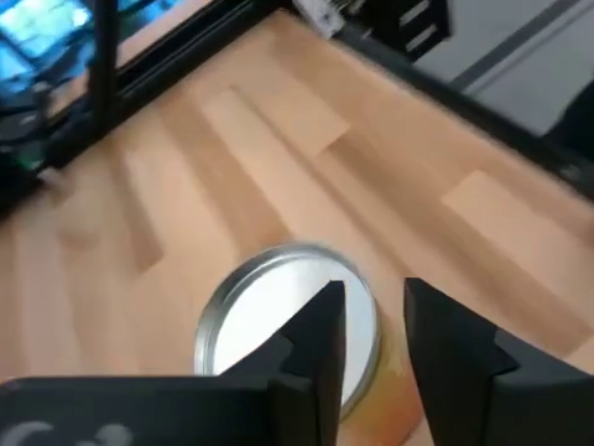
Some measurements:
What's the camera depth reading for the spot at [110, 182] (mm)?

399

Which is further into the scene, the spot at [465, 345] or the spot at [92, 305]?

spot at [92, 305]

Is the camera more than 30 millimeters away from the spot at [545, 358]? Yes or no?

yes

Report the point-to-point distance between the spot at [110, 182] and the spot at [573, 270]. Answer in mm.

385

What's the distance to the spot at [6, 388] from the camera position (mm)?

38

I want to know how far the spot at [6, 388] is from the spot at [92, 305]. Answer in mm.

315

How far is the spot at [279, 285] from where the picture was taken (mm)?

148

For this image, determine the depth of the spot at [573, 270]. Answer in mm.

194

